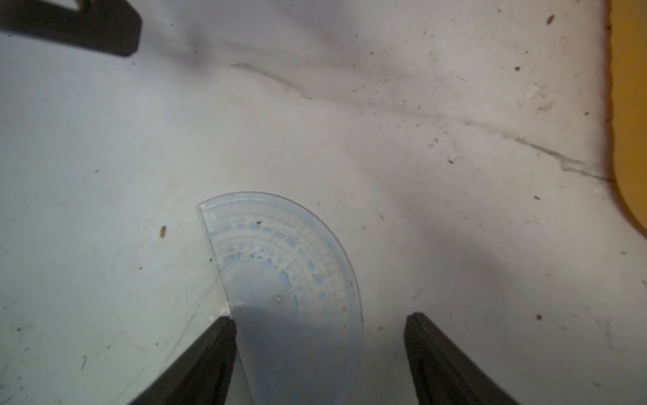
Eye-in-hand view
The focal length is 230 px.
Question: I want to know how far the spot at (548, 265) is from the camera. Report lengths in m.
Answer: About 0.104m from the camera.

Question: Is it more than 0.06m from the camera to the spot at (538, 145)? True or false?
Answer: true

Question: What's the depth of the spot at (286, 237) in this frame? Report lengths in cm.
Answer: Depth: 10.7cm.

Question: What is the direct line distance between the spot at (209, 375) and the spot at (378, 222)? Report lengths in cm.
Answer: I'd say 8.6cm.

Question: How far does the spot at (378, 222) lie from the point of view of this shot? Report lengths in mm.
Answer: About 108mm from the camera.

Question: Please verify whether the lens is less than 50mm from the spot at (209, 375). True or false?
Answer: false

